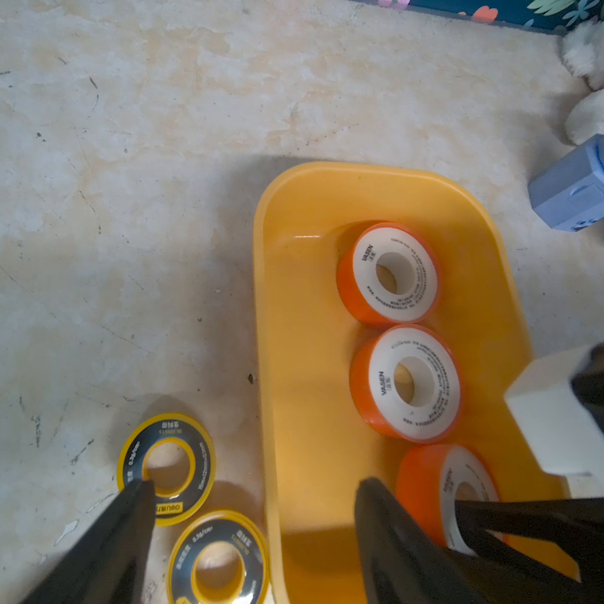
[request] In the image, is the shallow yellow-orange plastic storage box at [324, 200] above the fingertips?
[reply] Yes.
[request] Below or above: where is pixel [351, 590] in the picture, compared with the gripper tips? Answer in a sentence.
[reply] In the picture, pixel [351, 590] is below the gripper tips.
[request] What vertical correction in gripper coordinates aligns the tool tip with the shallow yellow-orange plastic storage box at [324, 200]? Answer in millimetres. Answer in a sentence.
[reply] The TCP, moving up or down in the tool frame to center on the shallow yellow-orange plastic storage box at [324, 200], needs to go 43 mm up.
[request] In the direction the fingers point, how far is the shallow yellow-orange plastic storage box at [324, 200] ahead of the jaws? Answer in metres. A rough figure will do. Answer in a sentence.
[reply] The gripper's remaining advance to be level with the shallow yellow-orange plastic storage box at [324, 200] is 0.17 m.
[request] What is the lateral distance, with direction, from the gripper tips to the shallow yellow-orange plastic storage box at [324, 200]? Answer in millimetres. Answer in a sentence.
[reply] I need to move sideways to line up with the shallow yellow-orange plastic storage box at [324, 200], and the move is 42 mm to the right.
